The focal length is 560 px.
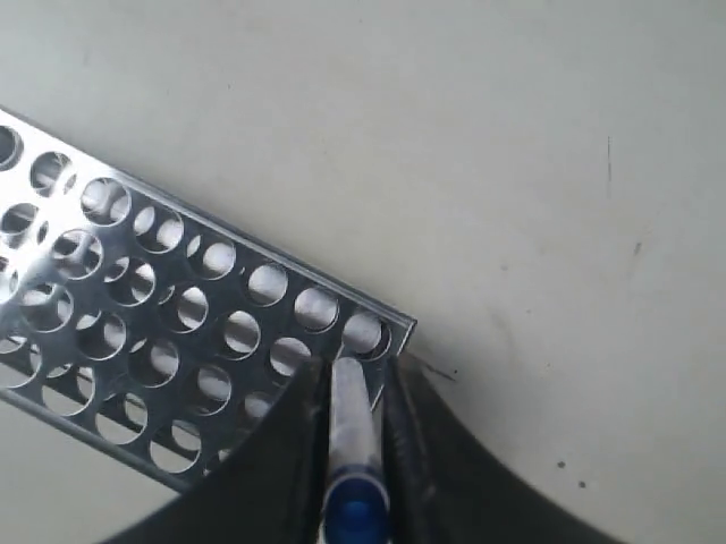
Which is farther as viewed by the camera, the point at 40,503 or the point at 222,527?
the point at 40,503

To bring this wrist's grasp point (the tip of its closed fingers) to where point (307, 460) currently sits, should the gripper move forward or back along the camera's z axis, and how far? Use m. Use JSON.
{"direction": "back", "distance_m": 0.042}

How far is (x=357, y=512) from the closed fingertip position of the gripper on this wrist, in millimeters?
29

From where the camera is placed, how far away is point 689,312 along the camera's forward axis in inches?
13.35

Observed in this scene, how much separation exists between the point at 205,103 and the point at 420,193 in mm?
139

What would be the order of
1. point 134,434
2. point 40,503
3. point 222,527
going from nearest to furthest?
point 222,527
point 134,434
point 40,503

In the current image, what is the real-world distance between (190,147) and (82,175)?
93 mm

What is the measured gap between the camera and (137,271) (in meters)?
0.249

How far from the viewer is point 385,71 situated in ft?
1.125

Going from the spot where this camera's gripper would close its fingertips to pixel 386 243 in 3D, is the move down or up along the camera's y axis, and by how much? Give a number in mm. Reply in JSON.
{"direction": "up", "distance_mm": 35}

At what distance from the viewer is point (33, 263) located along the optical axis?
0.244m

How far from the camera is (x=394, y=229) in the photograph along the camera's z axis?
1.100 ft

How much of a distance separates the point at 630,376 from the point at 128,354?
0.907ft

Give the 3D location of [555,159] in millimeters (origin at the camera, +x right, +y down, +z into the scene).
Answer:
(118, -55, 343)

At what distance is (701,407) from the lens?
334mm

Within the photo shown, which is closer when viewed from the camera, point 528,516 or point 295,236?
point 528,516

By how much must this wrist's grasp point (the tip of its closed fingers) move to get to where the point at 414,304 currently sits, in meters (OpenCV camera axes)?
(0.032, 0.001, 0.212)

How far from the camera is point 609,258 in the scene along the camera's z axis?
339mm

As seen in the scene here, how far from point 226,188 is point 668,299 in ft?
0.897

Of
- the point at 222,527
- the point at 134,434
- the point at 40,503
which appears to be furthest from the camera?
the point at 40,503

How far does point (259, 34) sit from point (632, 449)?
1.088ft

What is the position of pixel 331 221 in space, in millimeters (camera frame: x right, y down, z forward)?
(-18, -16, 334)

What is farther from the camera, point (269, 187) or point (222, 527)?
point (269, 187)

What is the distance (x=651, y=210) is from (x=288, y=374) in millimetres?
243

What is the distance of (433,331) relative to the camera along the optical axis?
0.331 meters

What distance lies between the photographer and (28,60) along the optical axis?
1.091 feet

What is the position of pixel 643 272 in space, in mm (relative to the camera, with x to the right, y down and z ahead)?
(170, 14, 340)
